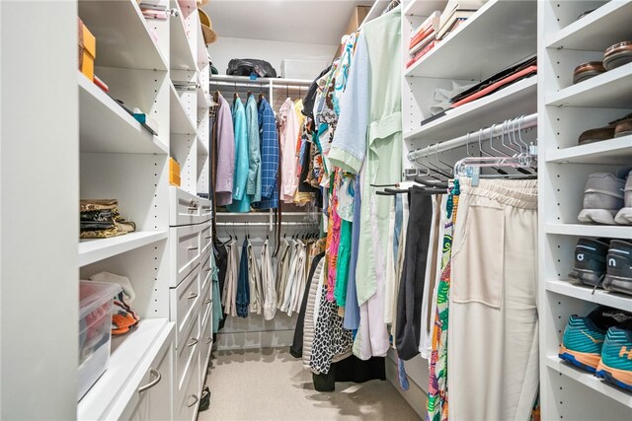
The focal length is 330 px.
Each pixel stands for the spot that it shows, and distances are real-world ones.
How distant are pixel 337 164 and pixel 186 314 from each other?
857 millimetres

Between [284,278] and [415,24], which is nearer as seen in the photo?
[415,24]

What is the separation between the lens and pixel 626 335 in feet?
2.05

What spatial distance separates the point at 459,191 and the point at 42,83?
0.91 metres

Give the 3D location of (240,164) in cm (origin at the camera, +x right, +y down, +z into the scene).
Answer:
(-56, -35, 246)

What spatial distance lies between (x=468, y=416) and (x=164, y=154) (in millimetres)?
1175

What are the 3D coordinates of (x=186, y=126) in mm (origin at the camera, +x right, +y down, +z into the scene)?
(-650, -420, 1649)

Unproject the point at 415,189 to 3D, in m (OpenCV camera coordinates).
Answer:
(0.33, -0.07, 1.10)

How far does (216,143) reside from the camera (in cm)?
242

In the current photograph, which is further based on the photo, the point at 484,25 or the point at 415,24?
the point at 415,24

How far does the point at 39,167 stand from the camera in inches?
19.0

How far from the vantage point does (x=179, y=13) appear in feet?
3.93

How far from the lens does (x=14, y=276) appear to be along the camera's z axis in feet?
1.53

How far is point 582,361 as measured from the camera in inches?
27.5

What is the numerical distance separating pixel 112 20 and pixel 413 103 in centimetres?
113

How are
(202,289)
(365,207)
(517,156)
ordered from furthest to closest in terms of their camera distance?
1. (202,289)
2. (365,207)
3. (517,156)

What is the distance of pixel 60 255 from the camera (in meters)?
0.50

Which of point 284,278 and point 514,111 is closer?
point 514,111

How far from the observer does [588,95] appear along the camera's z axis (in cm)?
72

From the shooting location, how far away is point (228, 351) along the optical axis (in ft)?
8.84

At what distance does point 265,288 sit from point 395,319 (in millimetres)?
1632

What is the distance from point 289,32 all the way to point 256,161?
124cm

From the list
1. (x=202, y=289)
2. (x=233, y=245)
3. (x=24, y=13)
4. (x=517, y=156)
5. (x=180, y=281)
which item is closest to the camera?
(x=24, y=13)
